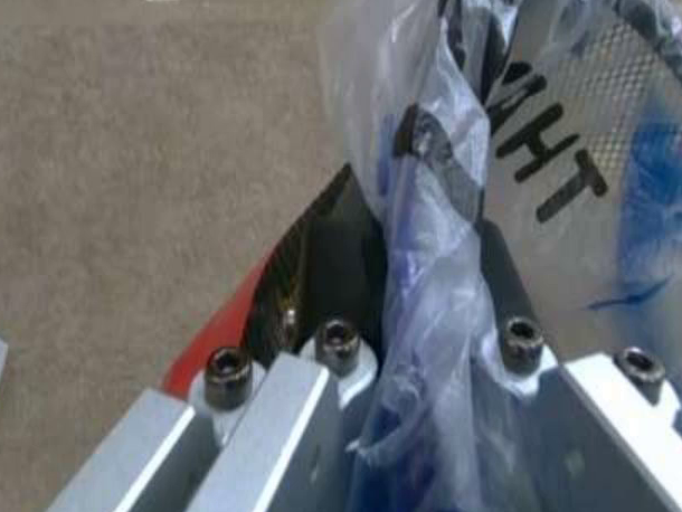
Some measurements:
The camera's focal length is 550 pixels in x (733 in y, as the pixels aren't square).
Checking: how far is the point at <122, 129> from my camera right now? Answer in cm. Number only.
48.9

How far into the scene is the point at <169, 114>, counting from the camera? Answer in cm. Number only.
51.5

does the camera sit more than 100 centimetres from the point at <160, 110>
No

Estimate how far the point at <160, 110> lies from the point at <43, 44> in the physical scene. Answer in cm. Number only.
11.2

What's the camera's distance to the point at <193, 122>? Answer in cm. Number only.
52.1

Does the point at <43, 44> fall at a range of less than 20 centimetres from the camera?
No

